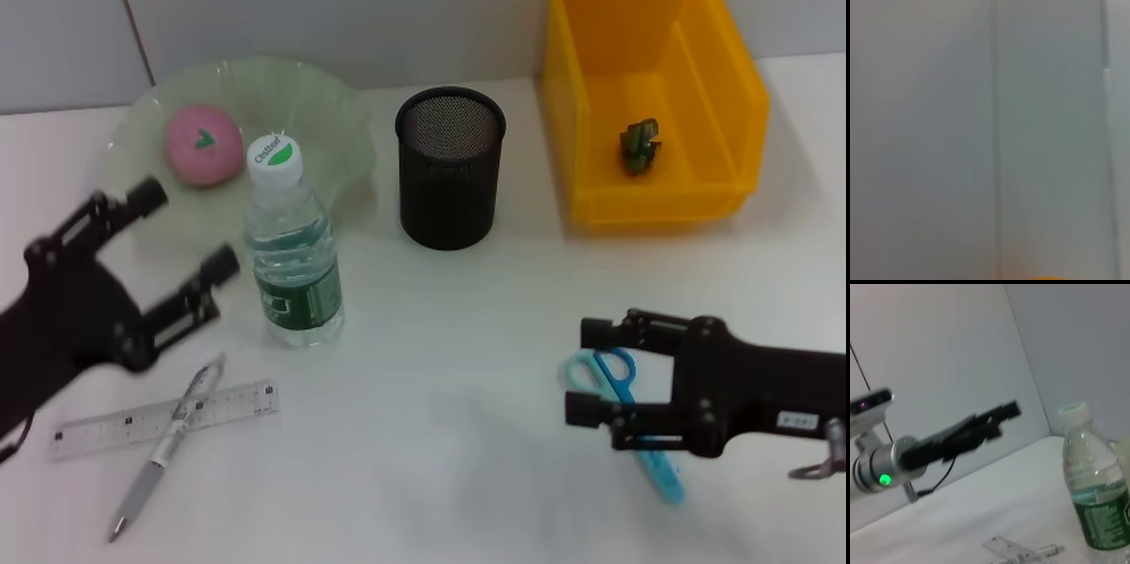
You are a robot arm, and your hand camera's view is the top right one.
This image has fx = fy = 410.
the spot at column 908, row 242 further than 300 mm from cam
yep
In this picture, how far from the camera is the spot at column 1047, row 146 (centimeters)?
74.9 cm
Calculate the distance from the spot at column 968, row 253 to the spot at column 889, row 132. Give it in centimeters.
20.2 cm
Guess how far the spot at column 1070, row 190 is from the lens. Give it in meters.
0.795 m
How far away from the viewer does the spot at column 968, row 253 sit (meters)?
0.566 m
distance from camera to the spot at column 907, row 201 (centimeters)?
49.7 cm
